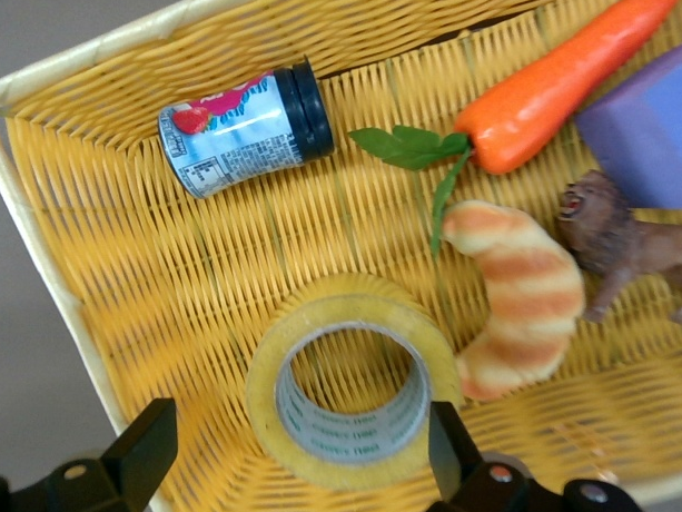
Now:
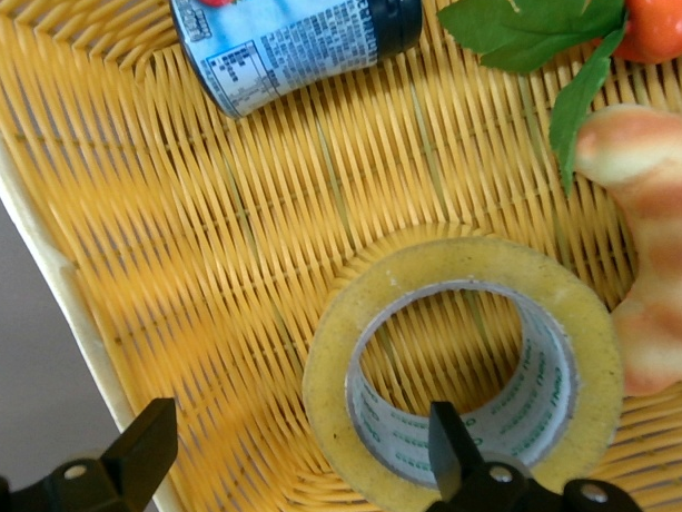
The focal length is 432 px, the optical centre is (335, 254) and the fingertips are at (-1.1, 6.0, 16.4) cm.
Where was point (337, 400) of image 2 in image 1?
[268, 401]
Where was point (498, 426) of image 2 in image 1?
[388, 421]
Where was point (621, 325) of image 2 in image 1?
[474, 350]
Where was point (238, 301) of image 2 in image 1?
[202, 324]
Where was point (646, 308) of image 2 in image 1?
[490, 340]
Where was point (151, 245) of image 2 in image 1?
[136, 283]
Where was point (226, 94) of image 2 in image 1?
[196, 188]
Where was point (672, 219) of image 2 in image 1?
[501, 282]
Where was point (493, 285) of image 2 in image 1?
[374, 326]
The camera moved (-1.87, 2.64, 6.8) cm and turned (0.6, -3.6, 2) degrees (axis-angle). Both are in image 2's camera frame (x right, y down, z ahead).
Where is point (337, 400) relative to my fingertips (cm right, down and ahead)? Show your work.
Match in image 1: (268, 401)
Lens distortion: small
With the camera's turn undone = (268, 401) rotated by (-0.6, 3.6, -2) degrees = (301, 407)
Disparity in x = 301 - 337 = -36 px
Pixels from centre = 301 - 335 = -34 px
Depth = (focal length * move right - pixels from centre * move ahead) / disparity = (432 * (-1.87) - (-34) * 6.8) / (-36) = (-807.84 - (-231.2)) / (-36) = -576.64 / (-36) = 16.0 cm
Right of the camera = (x - centre x) * depth / focal length = (337 - 335) * 16.0 / 432 = 0.1 cm
Down from the camera = (y - centre y) * depth / focal length = (400 - 254) * 16.0 / 432 = 5.4 cm
From the fingertips = (right, down, depth) - fingertips = (0.1, 5.4, 16.0) - (-1.1, 6.0, 16.4) = (1.2, -0.6, -0.4) cm
Would the fingertips close on that exact spot? yes
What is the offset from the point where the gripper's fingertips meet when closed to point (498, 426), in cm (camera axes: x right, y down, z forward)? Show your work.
Match in image 1: (388, 421)
Lens distortion: small
With the camera's turn undone = (388, 421) rotated by (-0.6, 3.6, -2) degrees = (422, 426)
Disparity in x = 422 - 498 = -76 px
Pixels from centre = 422 - 335 = 87 px
Depth = (focal length * move right - pixels from centre * move ahead) / disparity = (432 * (-1.87) - 87 * 6.8) / (-76) = (-807.84 - 591.6) / (-76) = -1399.44 / (-76) = 18.4 cm
Right of the camera = (x - centre x) * depth / focal length = (498 - 335) * 18.4 / 432 = 6.9 cm
Down from the camera = (y - centre y) * depth / focal length = (426 - 254) * 18.4 / 432 = 7.3 cm
From the fingertips = (right, down, depth) - fingertips = (6.9, 7.3, 18.4) - (-1.1, 6.0, 16.4) = (8.0, 1.3, 2.0) cm
Would the fingertips close on that exact spot? no
